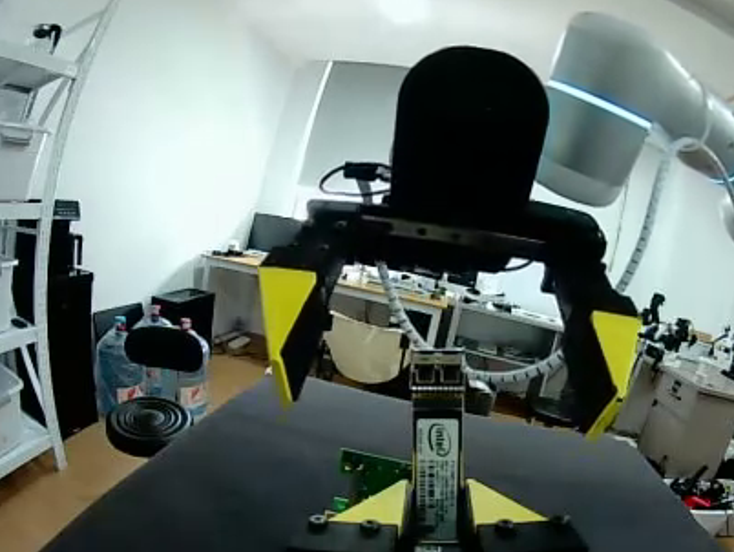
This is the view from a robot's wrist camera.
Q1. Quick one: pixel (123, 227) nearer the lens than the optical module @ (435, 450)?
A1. No

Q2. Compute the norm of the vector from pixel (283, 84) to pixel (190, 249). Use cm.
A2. Around 168.7 cm

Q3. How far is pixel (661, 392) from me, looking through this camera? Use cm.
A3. Around 153.1 cm

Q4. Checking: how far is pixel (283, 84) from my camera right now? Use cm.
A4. Around 316.8 cm

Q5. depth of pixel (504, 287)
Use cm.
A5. Around 278.8 cm

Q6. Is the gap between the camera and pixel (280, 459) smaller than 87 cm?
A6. Yes

